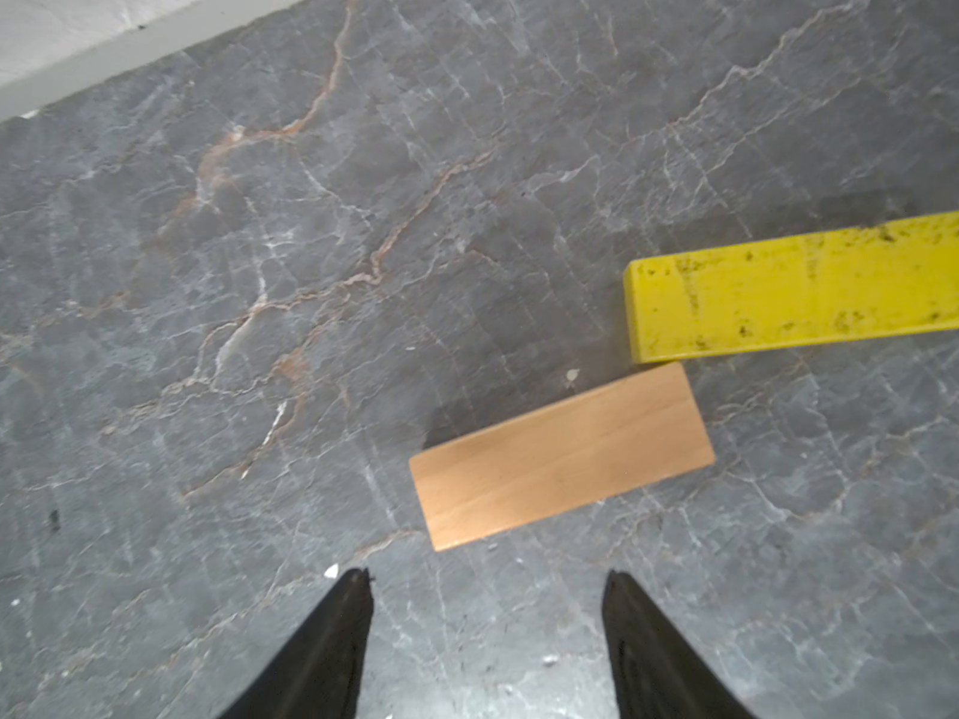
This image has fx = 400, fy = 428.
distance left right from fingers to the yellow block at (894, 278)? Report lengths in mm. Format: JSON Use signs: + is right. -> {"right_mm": 111}
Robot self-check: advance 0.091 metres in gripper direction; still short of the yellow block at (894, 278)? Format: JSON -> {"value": false}
